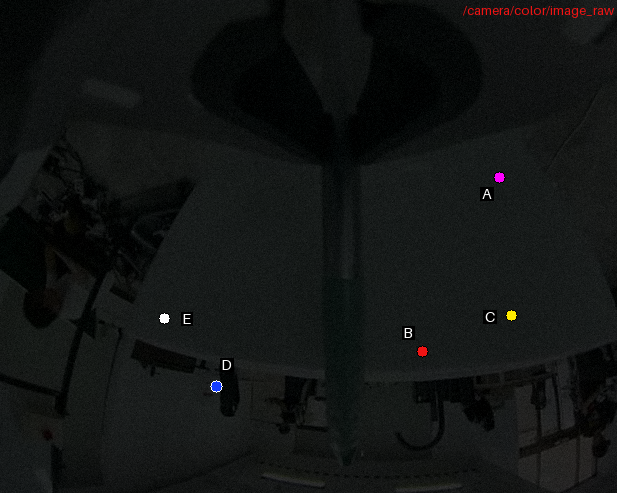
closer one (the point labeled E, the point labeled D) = the point labeled E
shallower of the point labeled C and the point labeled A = the point labeled C
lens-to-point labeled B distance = 0.15 meters
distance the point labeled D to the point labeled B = 4.41 meters
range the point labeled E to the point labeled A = 0.49 meters
